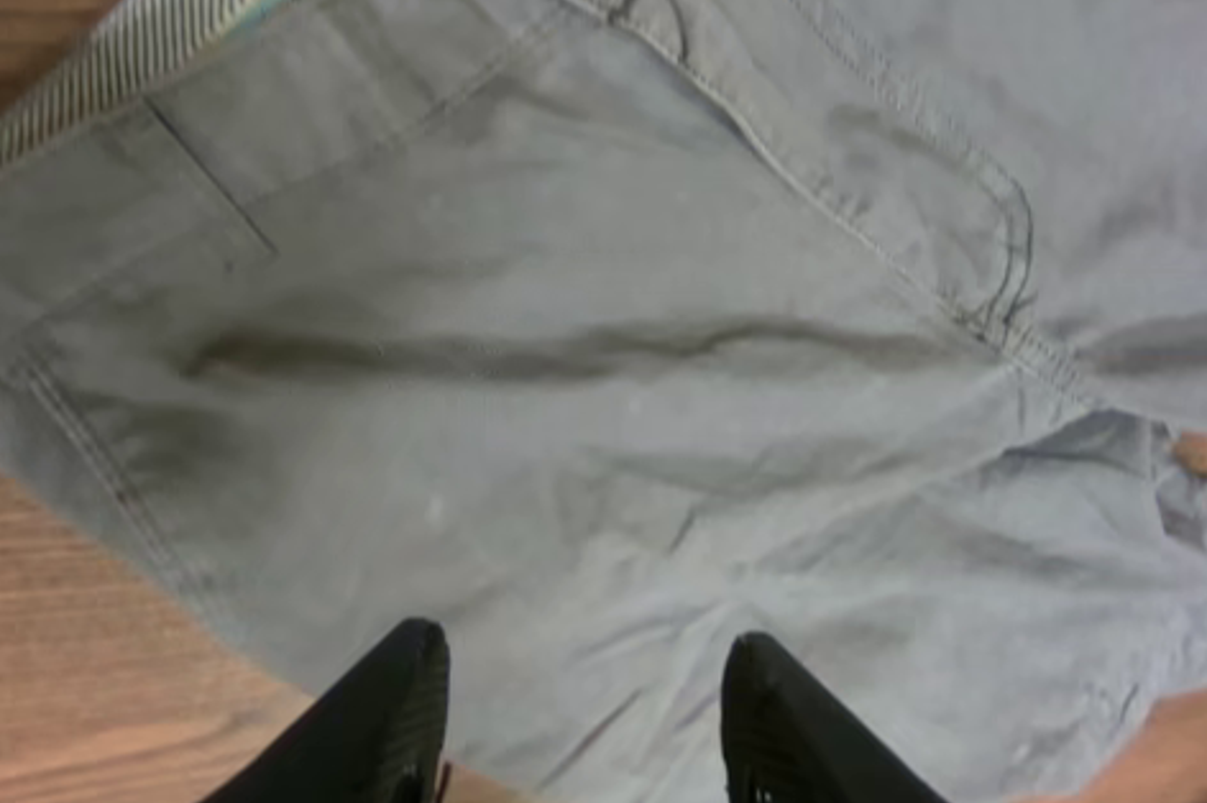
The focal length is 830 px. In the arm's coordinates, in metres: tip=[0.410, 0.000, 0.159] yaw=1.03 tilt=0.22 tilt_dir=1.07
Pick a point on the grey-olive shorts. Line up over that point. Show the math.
Grey-olive shorts: at (635, 303)
Going straight down, the gripper lands at: (466, 242)
Gap right in the image: about 0.051 m
Gap up in the image: about -0.023 m
Image right, in the arm's axes = (cos(yaw), sin(yaw)) = (cos(1.03), sin(1.03)) = (0.515, 0.857)
Image up, in the arm's axes = (-sin(yaw), cos(yaw)) = (-0.857, 0.515)
Move = gap right * image right + gap up * image up = 0.051 * (0.515, 0.857) + (-0.023) * (-0.857, 0.515) = (0.046, 0.032) m
Target = tip + move = (0.410, 0.000) + (0.046, 0.032) = (0.456, 0.032) m
Length of the move = sqrt(0.046^2 + 0.032^2) = 0.056 m
Lined up before the move (within 0.02 m)? 0.056 >= 0.02, so no
